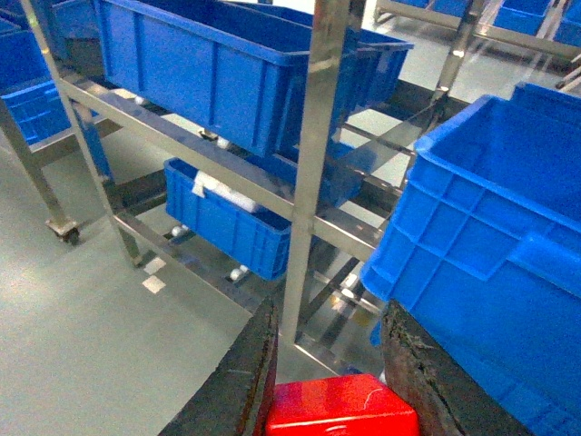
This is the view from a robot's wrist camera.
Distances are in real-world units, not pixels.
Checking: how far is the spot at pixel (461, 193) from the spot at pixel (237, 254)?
74.3 centimeters.

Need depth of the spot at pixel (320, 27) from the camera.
37.0 centimeters.

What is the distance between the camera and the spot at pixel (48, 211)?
116.5 centimeters.

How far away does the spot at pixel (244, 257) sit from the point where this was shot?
95.7 centimeters.

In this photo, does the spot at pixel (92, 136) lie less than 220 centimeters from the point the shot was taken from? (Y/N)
Y.

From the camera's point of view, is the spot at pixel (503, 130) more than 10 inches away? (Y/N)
Y.

